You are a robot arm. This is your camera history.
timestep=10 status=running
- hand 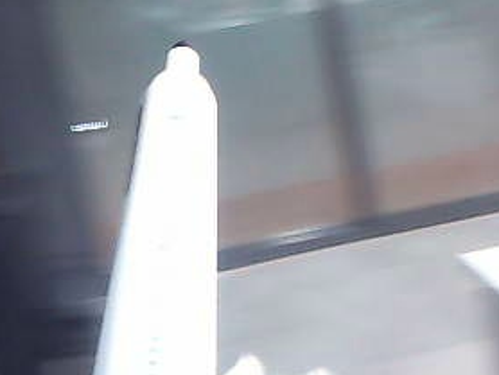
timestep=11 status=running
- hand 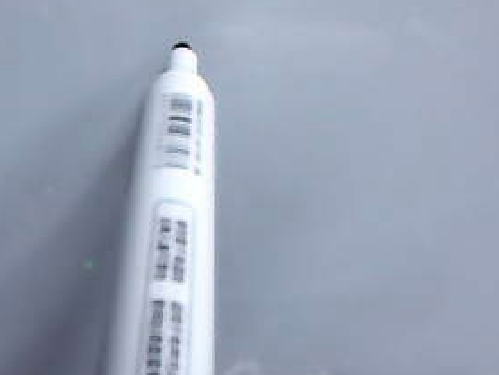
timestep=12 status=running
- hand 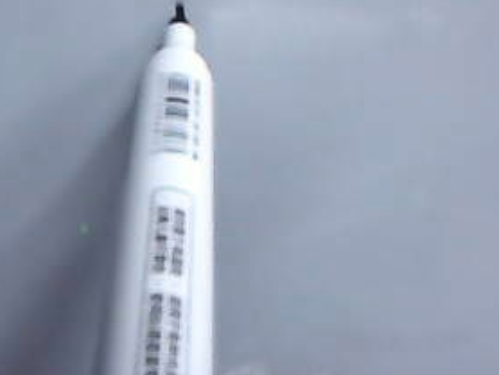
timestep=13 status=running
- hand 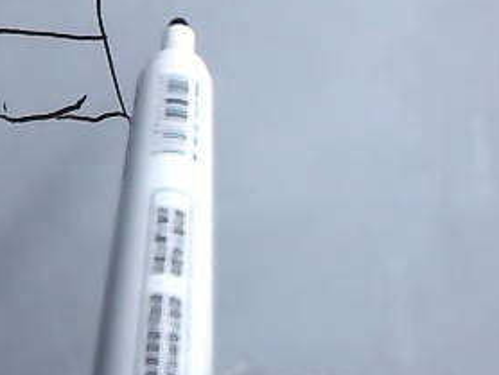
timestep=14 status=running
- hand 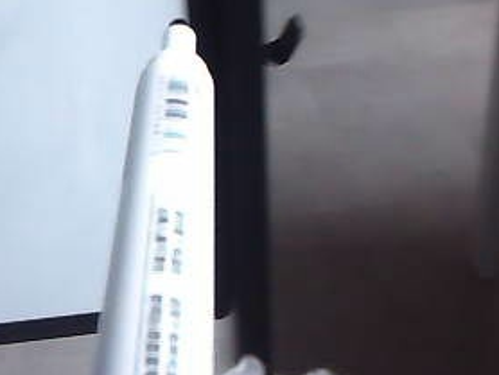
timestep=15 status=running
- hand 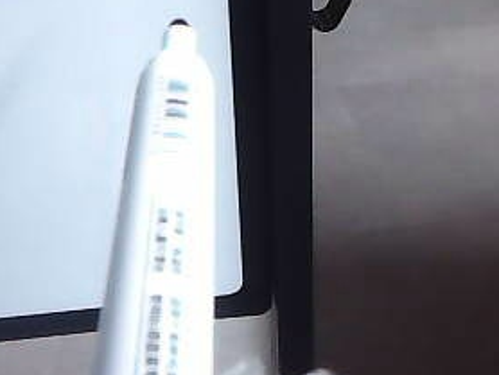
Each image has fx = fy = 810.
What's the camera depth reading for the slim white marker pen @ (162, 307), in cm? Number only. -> 10
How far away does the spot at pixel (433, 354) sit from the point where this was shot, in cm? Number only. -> 147
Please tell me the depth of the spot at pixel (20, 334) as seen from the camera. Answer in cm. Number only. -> 49
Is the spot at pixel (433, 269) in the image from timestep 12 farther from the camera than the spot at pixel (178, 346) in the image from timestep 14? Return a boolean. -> True
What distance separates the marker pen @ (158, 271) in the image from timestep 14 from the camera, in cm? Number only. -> 11
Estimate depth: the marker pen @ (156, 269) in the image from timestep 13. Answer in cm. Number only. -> 11
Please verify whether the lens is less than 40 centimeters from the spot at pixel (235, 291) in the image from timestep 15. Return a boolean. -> False
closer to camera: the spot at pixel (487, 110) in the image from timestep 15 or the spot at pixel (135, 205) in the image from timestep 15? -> spot at pixel (135, 205) in the image from timestep 15
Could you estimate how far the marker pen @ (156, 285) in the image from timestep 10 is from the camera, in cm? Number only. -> 10
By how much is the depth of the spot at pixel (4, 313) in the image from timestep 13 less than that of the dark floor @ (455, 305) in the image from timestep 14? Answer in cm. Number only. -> 109
